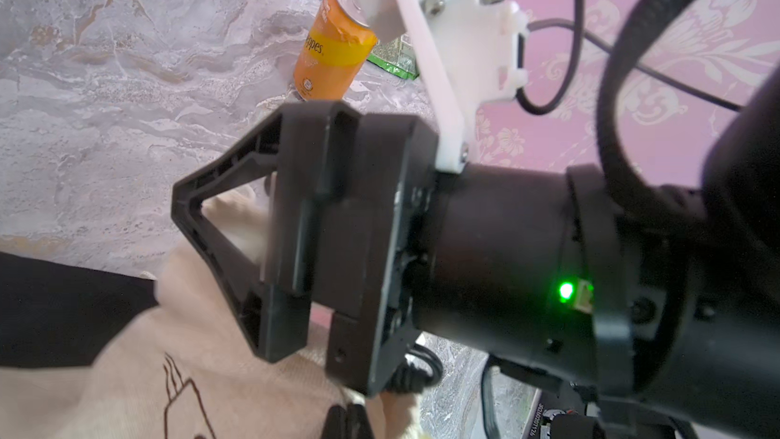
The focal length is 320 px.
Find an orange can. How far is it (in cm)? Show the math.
Location: (340, 42)
Edges: (309, 33), (366, 57)
Size in pixels = sqrt((366 - 309)**2 + (57 - 33)**2) = 62 px
Actual size ~ 6.4 cm
Depth = focal length * actual size / size in pixels = 320 * 6.4 / 62 = 33.0 cm
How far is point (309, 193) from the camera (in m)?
0.078
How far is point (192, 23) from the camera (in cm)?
35.4
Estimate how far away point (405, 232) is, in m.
0.082
